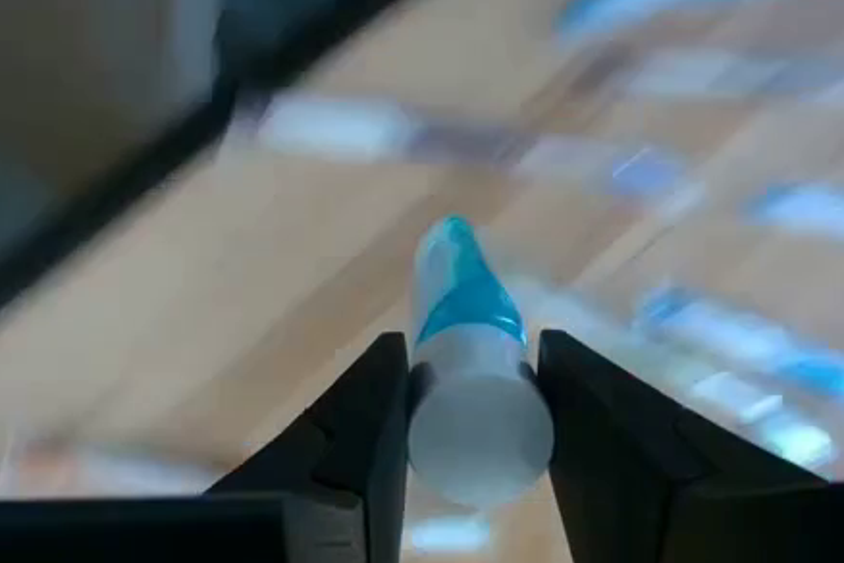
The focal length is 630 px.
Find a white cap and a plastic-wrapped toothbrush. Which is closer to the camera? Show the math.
White cap: at (480, 419), depth: about 8.7 cm
Plastic-wrapped toothbrush: at (721, 330), depth: about 29.0 cm
Depths: 8.7 < 29.0
Closer: white cap
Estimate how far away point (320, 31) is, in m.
0.267
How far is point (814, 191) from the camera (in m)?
0.302
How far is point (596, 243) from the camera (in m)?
0.283
